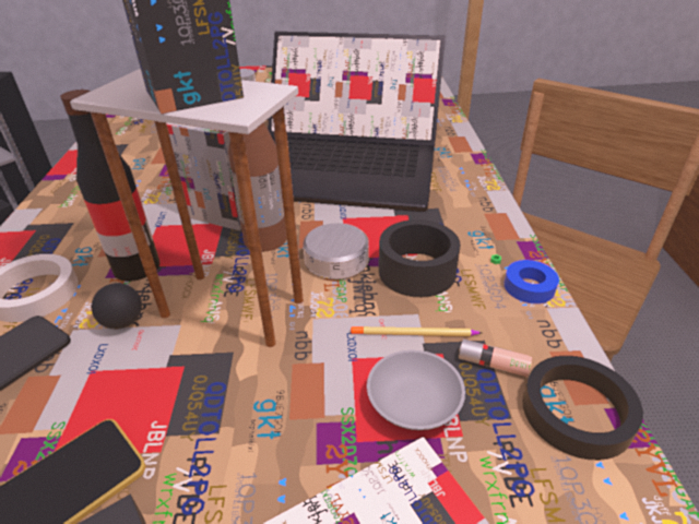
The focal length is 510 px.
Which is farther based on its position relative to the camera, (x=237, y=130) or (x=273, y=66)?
(x=273, y=66)

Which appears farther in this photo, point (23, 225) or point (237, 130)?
point (23, 225)

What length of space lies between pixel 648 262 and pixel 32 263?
53.52 inches

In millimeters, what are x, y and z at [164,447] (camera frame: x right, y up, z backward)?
(-168, -168, -460)

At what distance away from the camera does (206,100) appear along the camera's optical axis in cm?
41.9

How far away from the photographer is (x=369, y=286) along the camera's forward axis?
0.63 meters

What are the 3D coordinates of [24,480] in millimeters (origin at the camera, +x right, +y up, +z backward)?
(-275, -185, -428)

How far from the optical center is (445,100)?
3.686 feet

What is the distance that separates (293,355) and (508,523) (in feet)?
0.85

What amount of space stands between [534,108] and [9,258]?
1198mm

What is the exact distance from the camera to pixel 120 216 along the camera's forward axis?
0.59m

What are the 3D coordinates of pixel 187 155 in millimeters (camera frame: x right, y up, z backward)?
(-220, 145, -688)

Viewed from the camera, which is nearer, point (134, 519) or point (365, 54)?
point (134, 519)

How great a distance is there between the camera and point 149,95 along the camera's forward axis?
443 millimetres

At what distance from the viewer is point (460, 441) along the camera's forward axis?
1.507 ft

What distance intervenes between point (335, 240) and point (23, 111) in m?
2.05

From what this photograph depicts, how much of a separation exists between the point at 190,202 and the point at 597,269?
3.412ft

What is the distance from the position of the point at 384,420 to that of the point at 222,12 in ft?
1.24

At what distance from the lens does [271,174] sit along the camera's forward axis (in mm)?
632

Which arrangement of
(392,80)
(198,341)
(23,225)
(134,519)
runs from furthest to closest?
1. (392,80)
2. (23,225)
3. (198,341)
4. (134,519)

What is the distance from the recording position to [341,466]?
44.2cm

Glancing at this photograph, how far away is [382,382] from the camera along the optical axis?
0.50 m

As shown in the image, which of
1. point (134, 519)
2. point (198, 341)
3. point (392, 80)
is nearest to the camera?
point (134, 519)
